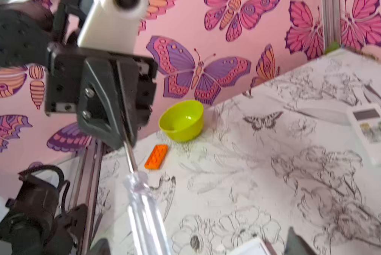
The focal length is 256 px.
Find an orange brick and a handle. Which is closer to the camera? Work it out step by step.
Orange brick: pixel (156, 156), depth: about 57.8 cm
Handle: pixel (151, 246), depth: about 12.5 cm
Depths: 12.5 < 57.8
Closer: handle
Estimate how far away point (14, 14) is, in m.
0.26
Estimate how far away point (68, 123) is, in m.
0.68
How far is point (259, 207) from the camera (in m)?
0.41
